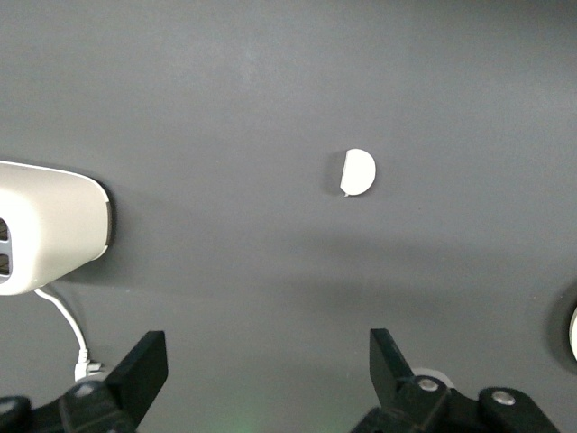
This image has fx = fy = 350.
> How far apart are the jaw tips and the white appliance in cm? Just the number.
35.7
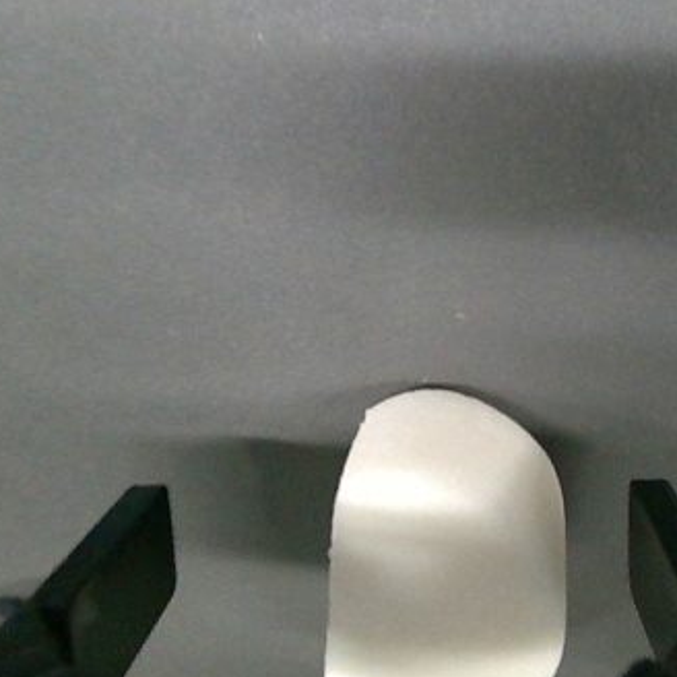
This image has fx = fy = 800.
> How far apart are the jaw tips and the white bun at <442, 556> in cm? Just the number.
3.1
